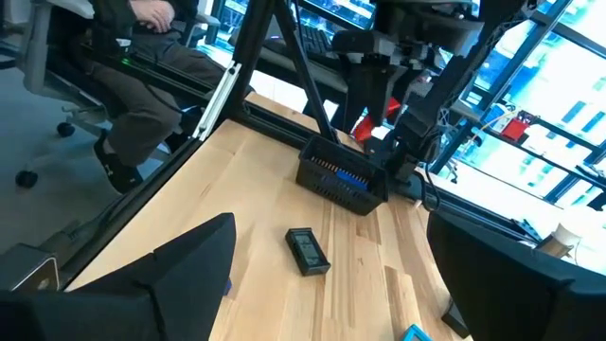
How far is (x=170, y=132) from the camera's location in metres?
1.002

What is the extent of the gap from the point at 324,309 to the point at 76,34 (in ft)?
4.098

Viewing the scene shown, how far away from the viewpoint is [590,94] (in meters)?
3.199

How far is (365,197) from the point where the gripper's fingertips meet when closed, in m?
0.387

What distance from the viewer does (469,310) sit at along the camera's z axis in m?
0.085

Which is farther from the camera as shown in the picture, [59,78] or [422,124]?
[59,78]

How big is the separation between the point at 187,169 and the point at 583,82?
13.780 feet

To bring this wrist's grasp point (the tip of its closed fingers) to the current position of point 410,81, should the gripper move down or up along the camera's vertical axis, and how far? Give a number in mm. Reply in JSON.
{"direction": "up", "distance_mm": 126}

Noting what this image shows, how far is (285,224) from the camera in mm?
422

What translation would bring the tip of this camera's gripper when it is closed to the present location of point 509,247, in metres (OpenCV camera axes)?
(0.040, 0.001, -0.033)

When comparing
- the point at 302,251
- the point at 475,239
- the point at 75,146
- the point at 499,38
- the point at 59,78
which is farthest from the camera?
the point at 75,146

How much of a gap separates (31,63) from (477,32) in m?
1.358

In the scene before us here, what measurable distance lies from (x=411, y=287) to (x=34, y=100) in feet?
6.843

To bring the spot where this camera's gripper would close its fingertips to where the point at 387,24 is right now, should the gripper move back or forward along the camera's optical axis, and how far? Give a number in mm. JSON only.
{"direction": "forward", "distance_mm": 202}

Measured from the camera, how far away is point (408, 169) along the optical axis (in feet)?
2.048

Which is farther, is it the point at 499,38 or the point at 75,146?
the point at 75,146

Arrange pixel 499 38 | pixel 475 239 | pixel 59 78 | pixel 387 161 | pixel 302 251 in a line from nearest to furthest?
1. pixel 475 239
2. pixel 302 251
3. pixel 499 38
4. pixel 387 161
5. pixel 59 78

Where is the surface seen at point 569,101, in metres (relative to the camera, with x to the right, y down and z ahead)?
(2.808, -0.735, 3.282)

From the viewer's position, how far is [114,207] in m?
0.329

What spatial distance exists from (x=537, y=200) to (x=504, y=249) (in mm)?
4557

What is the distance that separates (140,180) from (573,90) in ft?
13.524

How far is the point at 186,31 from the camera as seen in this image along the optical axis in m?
1.447

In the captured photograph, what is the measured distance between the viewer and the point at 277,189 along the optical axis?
1.569 feet

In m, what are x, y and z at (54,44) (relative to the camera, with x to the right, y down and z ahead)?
(-0.873, -0.430, 1.037)

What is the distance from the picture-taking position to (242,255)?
0.351 meters

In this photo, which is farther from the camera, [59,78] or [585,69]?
[585,69]

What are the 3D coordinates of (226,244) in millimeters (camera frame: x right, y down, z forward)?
(-26, 23, 96)
